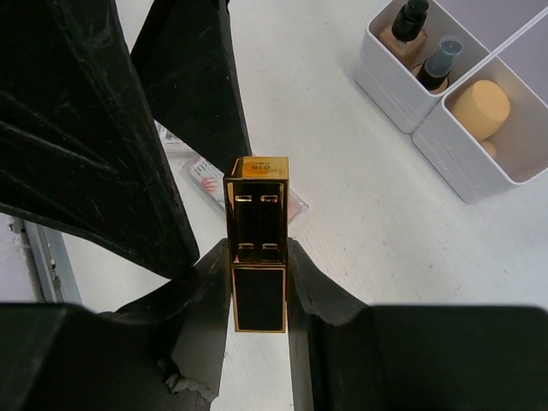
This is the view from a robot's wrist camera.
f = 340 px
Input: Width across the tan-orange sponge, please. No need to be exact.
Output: Looks like 40 mm.
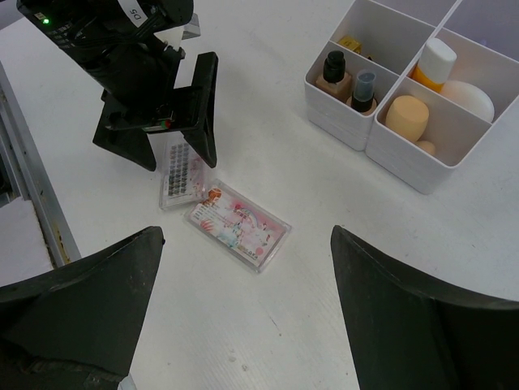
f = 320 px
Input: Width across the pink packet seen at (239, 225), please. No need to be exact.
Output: Looks like 60 mm.
